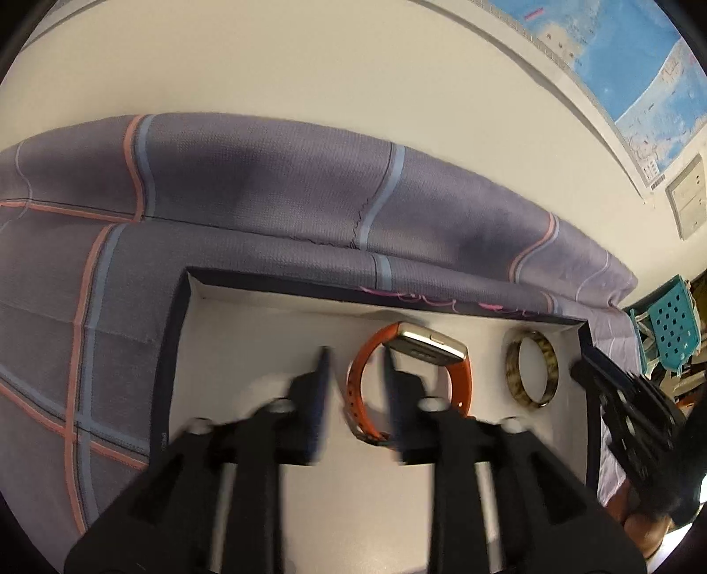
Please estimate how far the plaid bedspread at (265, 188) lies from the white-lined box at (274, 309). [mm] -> It's about 77 mm.
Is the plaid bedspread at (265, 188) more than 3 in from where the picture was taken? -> Yes
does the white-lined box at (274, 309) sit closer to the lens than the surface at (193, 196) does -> Yes
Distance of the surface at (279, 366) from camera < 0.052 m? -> No
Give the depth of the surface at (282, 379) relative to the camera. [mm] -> I'd say 117 mm.
